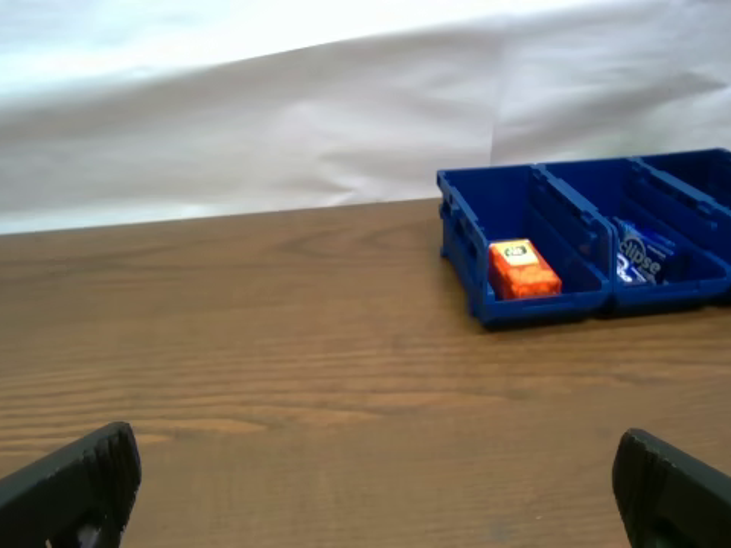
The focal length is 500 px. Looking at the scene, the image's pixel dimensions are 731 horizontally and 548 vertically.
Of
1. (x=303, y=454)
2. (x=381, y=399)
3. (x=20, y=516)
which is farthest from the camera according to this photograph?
(x=381, y=399)

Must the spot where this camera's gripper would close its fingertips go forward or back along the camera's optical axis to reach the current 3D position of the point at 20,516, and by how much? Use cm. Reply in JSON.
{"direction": "back", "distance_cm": 2.5}

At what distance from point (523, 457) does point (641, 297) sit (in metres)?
0.173

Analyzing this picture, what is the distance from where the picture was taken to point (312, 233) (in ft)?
1.846

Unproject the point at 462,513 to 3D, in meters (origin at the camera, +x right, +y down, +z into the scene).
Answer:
(0.052, 0.129, 0.264)

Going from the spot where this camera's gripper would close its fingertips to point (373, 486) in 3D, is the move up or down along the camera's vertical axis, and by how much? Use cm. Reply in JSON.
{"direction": "down", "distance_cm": 8.5}

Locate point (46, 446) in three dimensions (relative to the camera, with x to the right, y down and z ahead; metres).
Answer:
(-0.207, 0.112, 0.318)

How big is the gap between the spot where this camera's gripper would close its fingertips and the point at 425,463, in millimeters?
213

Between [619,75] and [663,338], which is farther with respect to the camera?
[619,75]

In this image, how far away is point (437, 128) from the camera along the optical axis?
1.897 ft

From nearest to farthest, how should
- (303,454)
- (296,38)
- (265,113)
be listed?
(303,454), (296,38), (265,113)

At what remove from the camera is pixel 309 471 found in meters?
0.292

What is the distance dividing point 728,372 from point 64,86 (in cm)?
66.1

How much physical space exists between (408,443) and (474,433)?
0.138 ft

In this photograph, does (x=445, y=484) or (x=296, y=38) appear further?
(x=296, y=38)

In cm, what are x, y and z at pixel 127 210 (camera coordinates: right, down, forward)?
(-29.0, -7.7, 59.9)

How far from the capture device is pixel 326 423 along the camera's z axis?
32.3 centimetres

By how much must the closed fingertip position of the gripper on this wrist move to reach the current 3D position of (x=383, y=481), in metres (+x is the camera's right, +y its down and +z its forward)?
(0.010, 0.084, 0.187)

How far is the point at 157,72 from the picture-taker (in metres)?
0.523

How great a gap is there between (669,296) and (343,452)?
0.910 feet

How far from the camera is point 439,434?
0.311 metres

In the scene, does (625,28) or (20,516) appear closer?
(20,516)

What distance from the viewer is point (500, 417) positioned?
0.319m

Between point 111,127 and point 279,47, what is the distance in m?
0.208

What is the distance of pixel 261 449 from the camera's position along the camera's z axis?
0.307 m

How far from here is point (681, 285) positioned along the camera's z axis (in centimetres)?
37.9

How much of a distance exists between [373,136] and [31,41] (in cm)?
36.9
